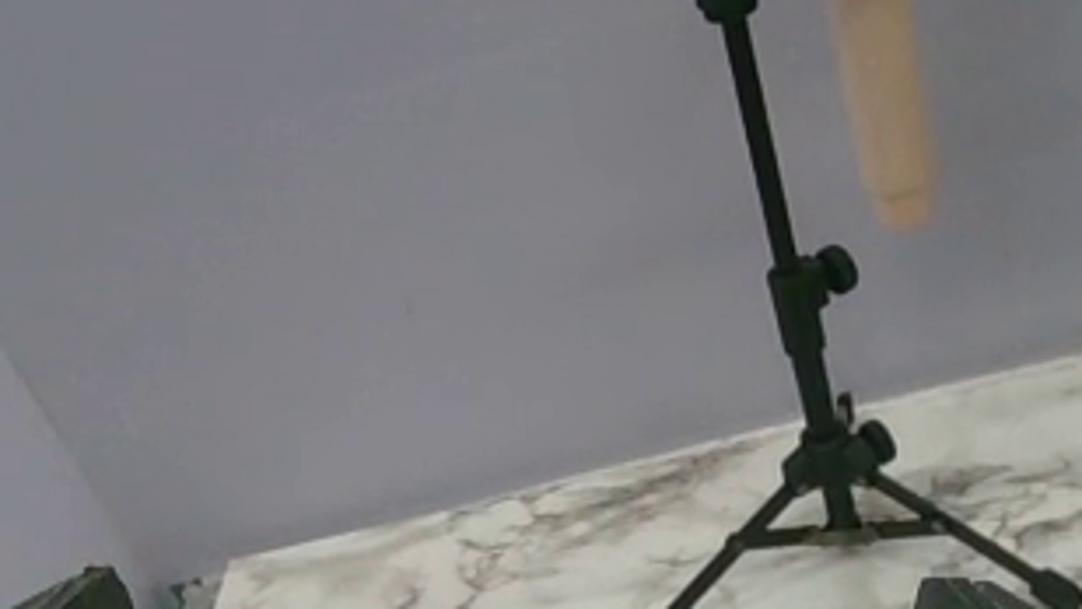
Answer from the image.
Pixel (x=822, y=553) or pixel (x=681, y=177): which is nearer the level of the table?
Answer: Pixel (x=822, y=553)
